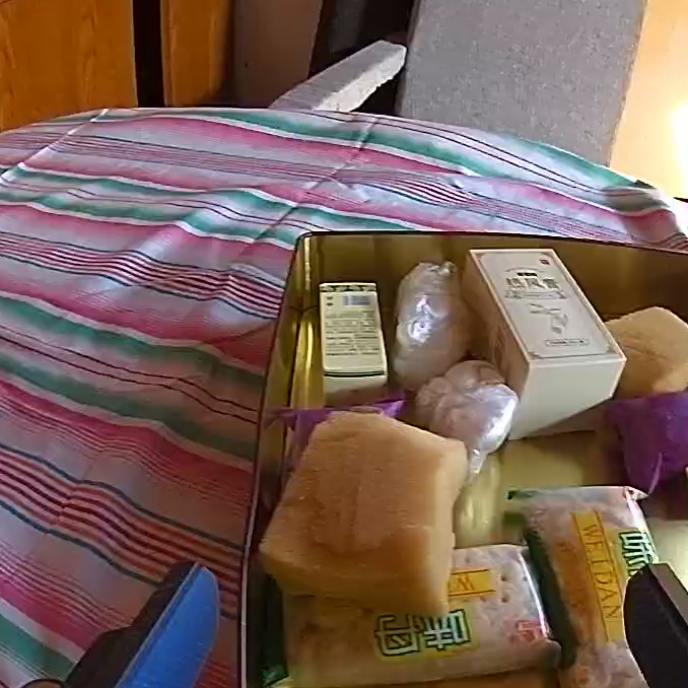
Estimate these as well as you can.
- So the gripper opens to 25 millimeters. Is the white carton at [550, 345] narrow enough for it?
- No.
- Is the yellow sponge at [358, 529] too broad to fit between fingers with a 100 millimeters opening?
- No.
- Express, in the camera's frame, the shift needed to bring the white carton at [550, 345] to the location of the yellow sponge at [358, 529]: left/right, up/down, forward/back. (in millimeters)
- 79 millimeters to the left, 65 millimeters down and 90 millimeters back.
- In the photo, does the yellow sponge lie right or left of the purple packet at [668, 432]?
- Left.
